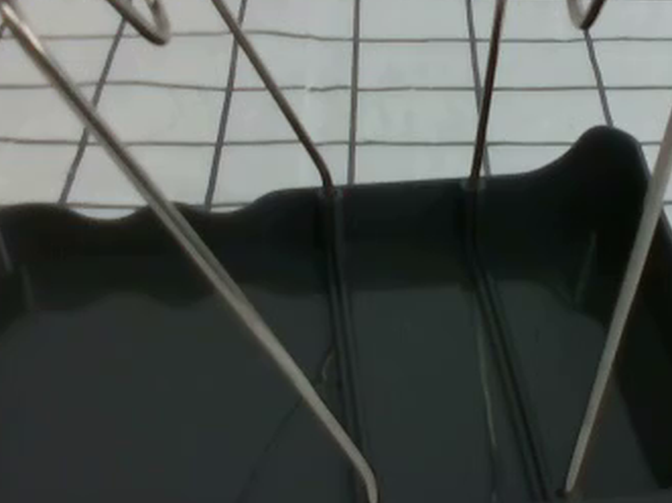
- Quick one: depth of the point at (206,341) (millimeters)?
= 374
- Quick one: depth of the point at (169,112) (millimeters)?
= 482
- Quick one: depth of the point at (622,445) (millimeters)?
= 334
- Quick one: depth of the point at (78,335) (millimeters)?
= 378
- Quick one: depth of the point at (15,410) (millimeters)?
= 354
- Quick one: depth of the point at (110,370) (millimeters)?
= 366
